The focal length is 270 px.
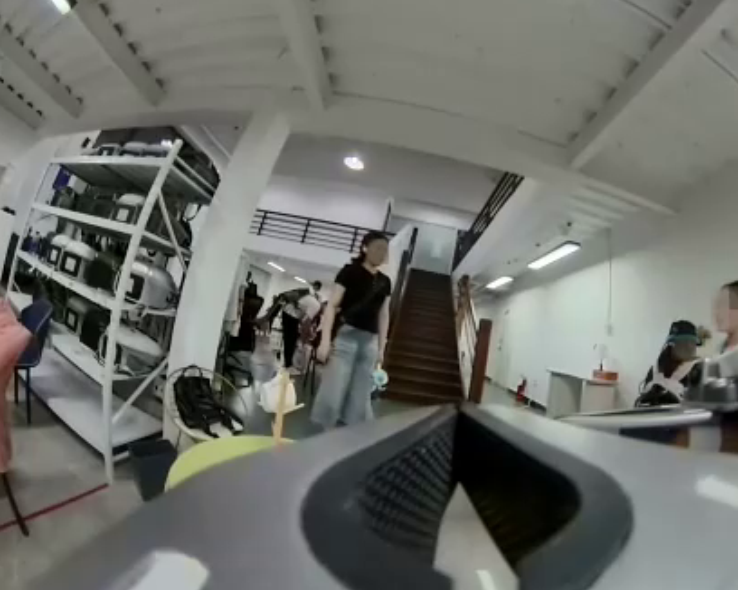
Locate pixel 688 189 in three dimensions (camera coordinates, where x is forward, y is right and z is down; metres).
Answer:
(1.212, 2.676, -0.915)

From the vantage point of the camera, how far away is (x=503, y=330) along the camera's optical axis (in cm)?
513.4

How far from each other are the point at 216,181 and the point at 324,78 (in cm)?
104.1

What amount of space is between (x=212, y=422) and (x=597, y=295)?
12.421ft

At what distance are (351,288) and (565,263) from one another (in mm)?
3380

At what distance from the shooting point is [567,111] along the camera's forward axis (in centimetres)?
125.7

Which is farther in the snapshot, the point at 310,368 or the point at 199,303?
the point at 310,368

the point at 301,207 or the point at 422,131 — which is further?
the point at 301,207

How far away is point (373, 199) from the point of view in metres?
7.391

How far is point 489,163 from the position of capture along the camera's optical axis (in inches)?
69.75

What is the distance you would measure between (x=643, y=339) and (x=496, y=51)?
106.83 inches

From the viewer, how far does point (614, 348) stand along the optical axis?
209.9 cm

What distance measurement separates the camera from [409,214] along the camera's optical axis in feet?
22.893

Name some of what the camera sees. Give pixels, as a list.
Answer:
- table (214, 460)

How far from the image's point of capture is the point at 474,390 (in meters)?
3.236

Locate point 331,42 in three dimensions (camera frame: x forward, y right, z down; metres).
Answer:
(1.383, -0.340, -1.572)

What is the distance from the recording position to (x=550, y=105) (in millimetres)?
1281

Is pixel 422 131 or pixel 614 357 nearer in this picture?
pixel 422 131
